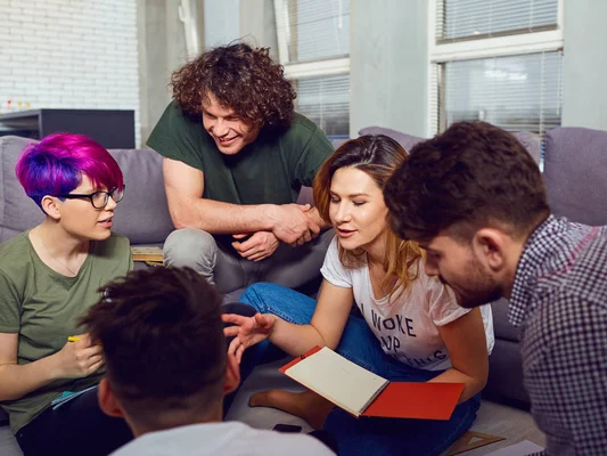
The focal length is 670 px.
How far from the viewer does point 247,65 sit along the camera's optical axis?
236 cm

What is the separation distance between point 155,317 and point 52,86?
7116 millimetres

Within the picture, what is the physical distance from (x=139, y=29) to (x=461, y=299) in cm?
755

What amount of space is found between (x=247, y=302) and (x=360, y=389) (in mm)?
661

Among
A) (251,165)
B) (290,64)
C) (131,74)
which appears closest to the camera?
(251,165)

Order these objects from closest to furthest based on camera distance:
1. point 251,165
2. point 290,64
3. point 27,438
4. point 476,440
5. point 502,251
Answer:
point 502,251 → point 27,438 → point 476,440 → point 251,165 → point 290,64

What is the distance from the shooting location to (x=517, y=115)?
3903 mm

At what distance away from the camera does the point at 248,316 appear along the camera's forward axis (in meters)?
1.87

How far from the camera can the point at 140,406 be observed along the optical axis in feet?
3.21

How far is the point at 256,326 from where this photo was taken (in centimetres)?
174

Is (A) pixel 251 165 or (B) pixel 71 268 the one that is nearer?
(B) pixel 71 268

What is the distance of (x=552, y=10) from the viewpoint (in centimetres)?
360

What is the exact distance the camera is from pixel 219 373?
1.02m

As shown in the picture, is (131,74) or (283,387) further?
(131,74)

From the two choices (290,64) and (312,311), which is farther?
(290,64)

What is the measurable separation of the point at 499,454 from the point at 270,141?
1.33 metres

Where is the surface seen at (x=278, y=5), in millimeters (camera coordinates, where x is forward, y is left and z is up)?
(5696, 211, 1879)

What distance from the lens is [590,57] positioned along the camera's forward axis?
10.5 feet

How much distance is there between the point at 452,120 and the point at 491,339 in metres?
2.68

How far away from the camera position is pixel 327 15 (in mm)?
5230

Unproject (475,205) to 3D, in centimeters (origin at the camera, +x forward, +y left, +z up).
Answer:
(106, -27, 3)

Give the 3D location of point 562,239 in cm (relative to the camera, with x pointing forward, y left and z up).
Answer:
(104, -40, -2)

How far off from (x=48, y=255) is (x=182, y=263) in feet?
1.65
